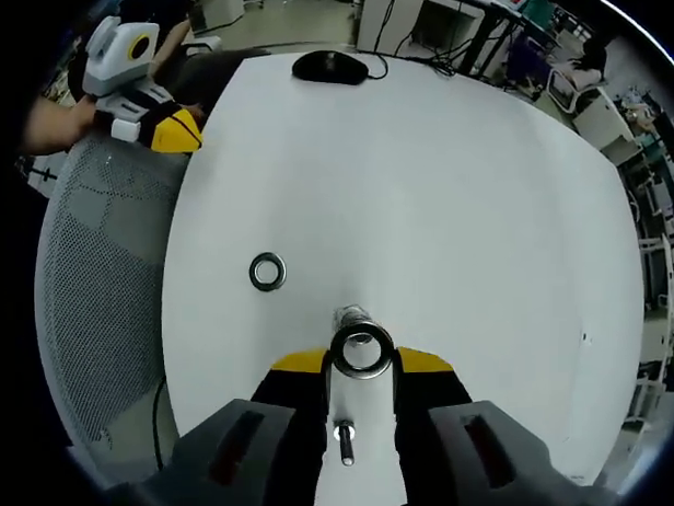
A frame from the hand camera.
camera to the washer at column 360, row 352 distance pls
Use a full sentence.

The z-distance from the camera to the washer at column 360, row 352 is 196 millimetres.

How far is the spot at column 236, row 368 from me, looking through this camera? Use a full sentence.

The estimated depth of the spot at column 236, row 368 from the camera is 190 millimetres.

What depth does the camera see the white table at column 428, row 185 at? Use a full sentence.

From the viewpoint of this photo, the white table at column 428, row 185 is 237 millimetres away.

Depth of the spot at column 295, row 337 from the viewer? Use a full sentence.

Relative to the camera, the spot at column 295, row 337 sits at a depth of 199 millimetres.

